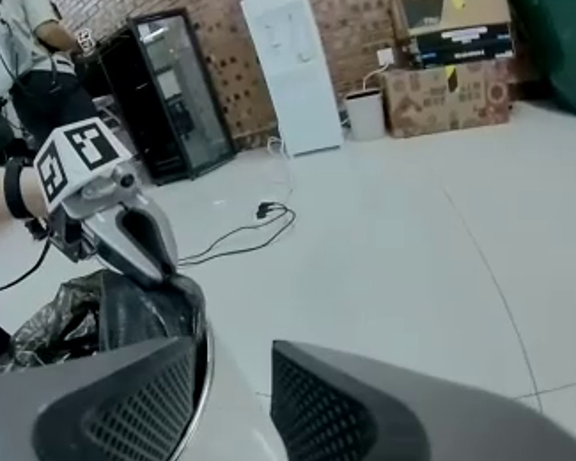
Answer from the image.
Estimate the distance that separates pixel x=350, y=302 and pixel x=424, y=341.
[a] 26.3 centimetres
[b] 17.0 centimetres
b
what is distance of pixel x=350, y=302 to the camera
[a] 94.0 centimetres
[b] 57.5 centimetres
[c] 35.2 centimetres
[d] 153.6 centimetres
b
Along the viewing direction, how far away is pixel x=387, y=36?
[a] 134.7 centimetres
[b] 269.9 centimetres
a
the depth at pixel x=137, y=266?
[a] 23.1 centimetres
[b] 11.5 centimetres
a
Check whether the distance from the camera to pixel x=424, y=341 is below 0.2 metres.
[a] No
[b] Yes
a
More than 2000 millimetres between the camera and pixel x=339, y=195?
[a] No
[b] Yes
a
